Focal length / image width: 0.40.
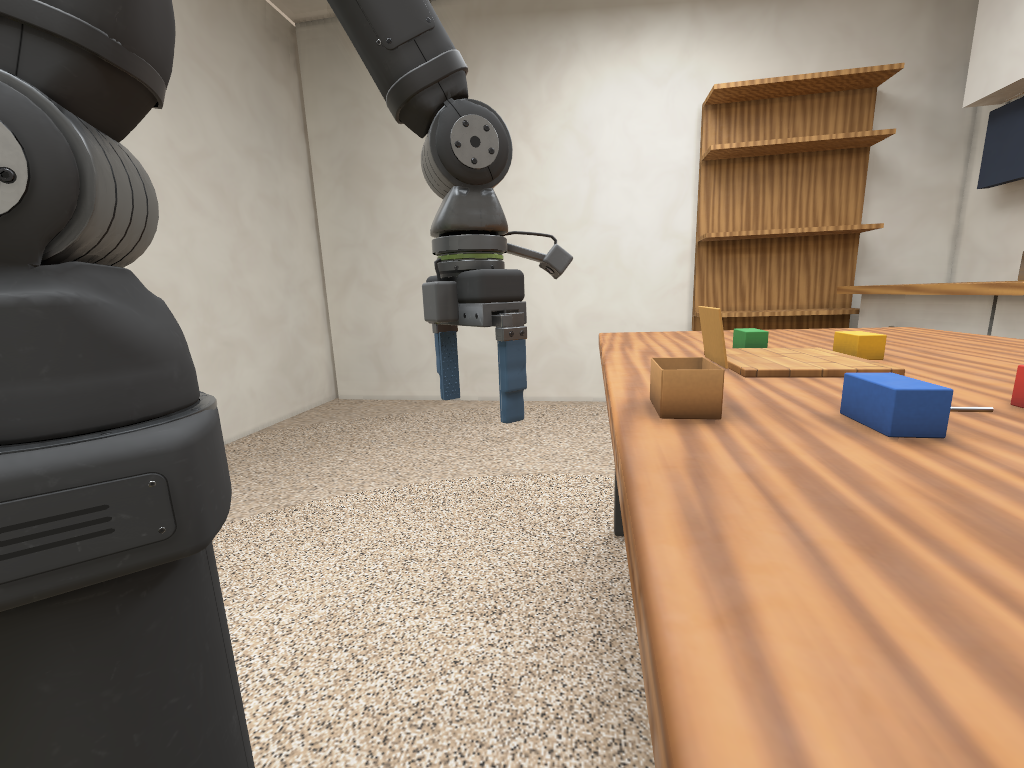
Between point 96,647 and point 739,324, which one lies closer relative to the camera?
point 96,647

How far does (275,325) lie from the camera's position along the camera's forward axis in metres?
3.448

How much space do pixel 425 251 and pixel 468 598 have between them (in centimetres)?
308.4

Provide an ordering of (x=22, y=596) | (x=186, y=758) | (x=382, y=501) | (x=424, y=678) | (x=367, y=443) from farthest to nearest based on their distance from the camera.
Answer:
(x=367, y=443) > (x=382, y=501) > (x=424, y=678) > (x=186, y=758) > (x=22, y=596)

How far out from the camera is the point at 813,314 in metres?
3.062

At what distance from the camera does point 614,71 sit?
3261 mm

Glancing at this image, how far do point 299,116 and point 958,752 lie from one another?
473.8 cm

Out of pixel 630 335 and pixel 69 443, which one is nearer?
pixel 69 443

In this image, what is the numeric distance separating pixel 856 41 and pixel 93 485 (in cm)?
445.2

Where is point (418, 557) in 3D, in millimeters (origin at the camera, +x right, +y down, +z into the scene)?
(-343, 637, 1604)

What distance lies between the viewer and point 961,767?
5.49 inches

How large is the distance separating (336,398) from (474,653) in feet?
11.627

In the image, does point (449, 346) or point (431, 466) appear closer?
point (449, 346)

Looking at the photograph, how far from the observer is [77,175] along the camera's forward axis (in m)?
0.276

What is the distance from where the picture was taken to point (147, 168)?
245.2 centimetres

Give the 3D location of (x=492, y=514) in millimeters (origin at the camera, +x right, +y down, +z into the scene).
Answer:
(-85, 567, 1900)

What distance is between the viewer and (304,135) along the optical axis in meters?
3.792

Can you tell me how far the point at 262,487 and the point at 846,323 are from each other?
4.048m

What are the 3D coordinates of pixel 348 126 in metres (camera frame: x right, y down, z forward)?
(-1.379, -2.172, 3.686)

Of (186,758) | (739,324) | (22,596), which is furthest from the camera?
(739,324)

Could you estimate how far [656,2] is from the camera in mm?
3128

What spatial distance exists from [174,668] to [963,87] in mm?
4726

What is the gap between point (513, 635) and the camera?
1221 mm
